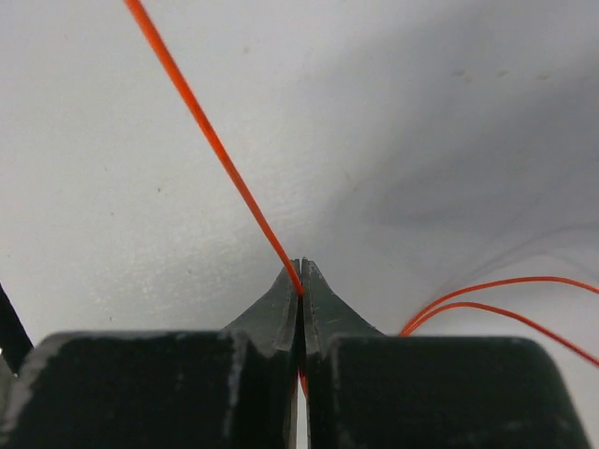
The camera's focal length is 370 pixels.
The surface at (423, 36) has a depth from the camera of 14.7 centimetres.
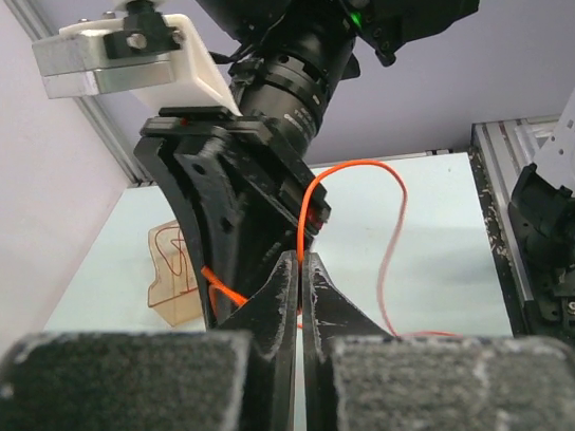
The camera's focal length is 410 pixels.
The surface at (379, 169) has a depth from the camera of 74.5 centimetres.
